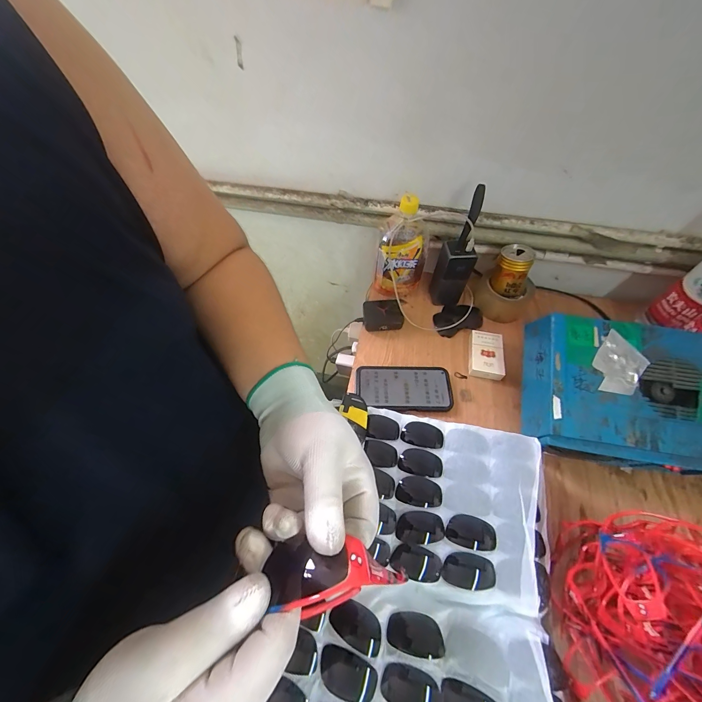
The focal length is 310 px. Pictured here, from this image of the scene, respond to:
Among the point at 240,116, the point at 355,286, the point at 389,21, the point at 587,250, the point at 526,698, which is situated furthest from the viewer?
the point at 355,286

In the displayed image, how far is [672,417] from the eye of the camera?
1.352 ft

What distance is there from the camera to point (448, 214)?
57.2 cm

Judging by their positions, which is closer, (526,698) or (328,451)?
(328,451)

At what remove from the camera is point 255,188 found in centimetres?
60.1

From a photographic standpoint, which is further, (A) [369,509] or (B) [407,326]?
(B) [407,326]

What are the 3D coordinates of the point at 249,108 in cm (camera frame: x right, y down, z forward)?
(-16.5, -39.5, 50.0)

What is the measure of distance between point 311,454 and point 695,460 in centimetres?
51.8

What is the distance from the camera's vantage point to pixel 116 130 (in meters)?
0.195

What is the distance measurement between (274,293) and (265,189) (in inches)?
14.82

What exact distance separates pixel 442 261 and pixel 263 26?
42.9 centimetres

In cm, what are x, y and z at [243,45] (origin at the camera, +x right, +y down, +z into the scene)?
(-15.3, -43.6, 43.7)

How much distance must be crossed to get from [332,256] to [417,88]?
1.273ft

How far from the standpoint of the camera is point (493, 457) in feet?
1.305

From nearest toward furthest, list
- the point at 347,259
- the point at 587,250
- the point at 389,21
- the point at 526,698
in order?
the point at 526,698 < the point at 389,21 < the point at 587,250 < the point at 347,259

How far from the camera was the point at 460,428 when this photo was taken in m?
0.414

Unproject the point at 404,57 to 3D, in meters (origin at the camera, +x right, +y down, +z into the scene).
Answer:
(0.065, -0.356, 0.372)

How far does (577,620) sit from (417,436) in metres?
0.255

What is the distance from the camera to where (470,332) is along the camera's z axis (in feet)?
1.949

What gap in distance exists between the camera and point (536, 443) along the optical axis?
0.399 metres

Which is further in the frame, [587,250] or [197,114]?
[587,250]

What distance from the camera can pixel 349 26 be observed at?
0.399 meters

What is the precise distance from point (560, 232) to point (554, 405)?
342 millimetres
